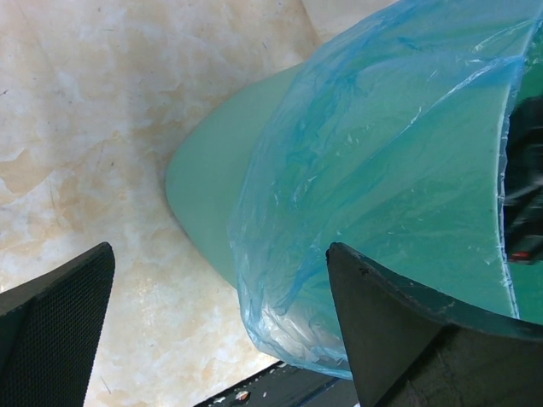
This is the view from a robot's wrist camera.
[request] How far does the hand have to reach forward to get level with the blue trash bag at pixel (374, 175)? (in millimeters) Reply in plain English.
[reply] The along-axis distance from the fingertips to the blue trash bag at pixel (374, 175) works out to 22 millimeters.
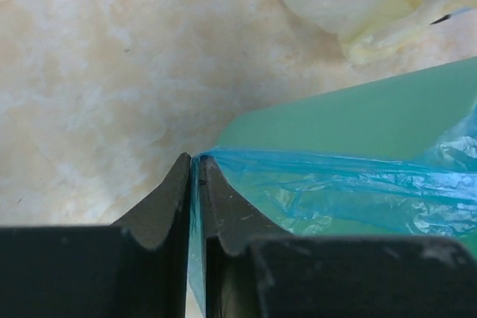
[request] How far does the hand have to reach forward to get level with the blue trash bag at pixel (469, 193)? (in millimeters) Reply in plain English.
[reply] The along-axis distance from the fingertips to the blue trash bag at pixel (469, 193) works out to 28 millimeters.
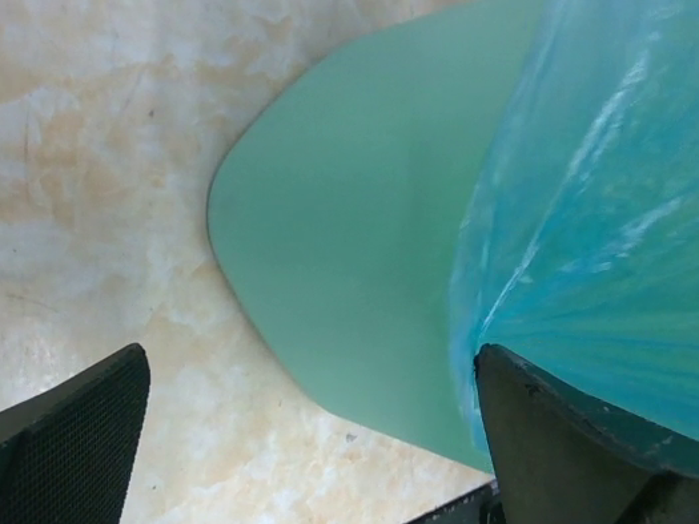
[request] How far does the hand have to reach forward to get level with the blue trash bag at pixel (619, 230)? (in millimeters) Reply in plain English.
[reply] The along-axis distance from the fingertips to the blue trash bag at pixel (619, 230) works out to 25 millimeters.
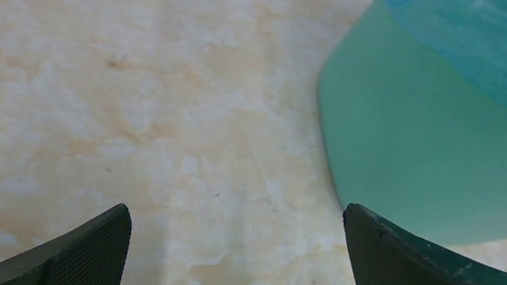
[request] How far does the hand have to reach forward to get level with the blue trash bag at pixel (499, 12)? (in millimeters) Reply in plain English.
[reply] The along-axis distance from the fingertips to the blue trash bag at pixel (499, 12) works out to 65 millimeters.
